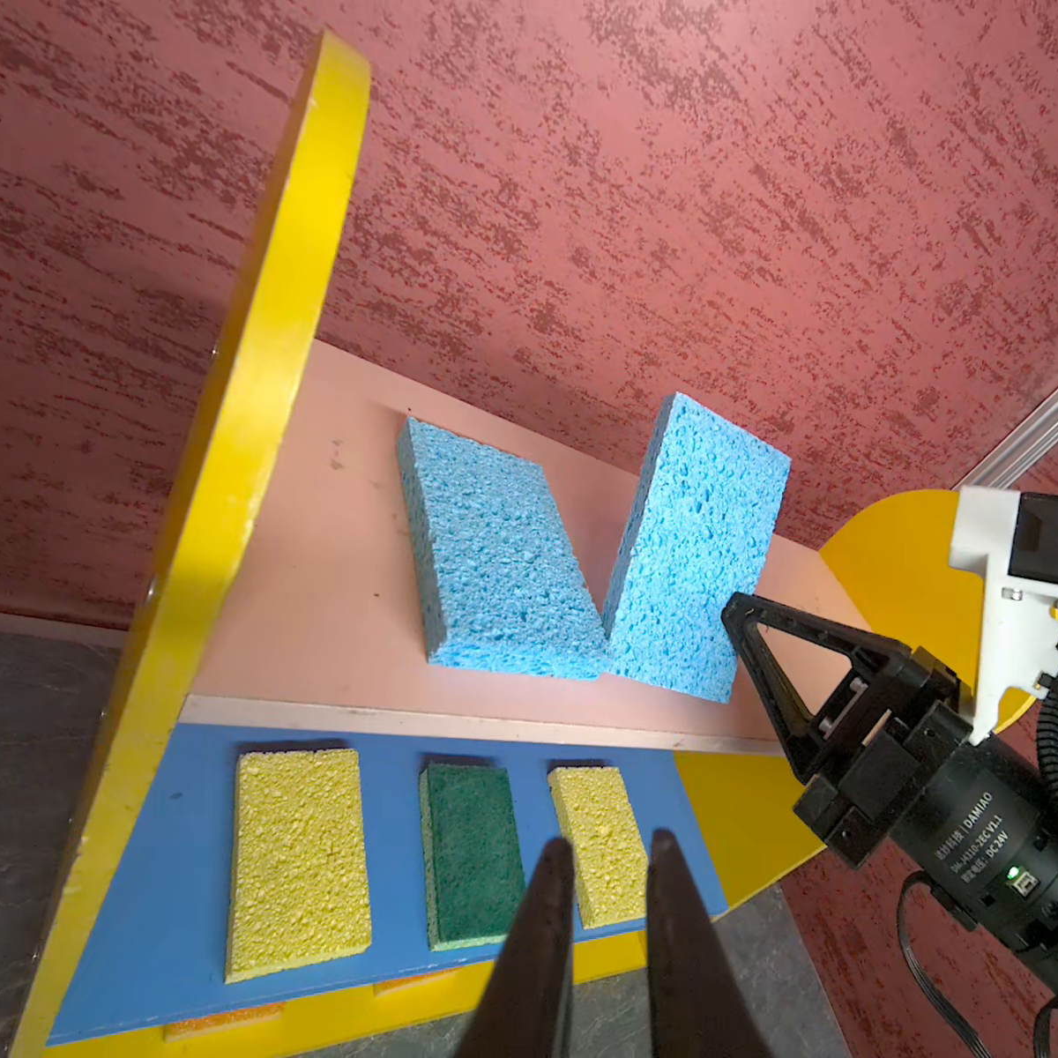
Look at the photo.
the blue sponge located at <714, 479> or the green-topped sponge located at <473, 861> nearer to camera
The blue sponge, by the look of it.
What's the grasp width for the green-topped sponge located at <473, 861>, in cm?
Probably around 7 cm.
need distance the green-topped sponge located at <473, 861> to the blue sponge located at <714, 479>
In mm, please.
Best guess: 326 mm.
